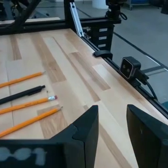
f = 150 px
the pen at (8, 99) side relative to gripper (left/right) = left
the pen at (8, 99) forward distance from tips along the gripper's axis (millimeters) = 188
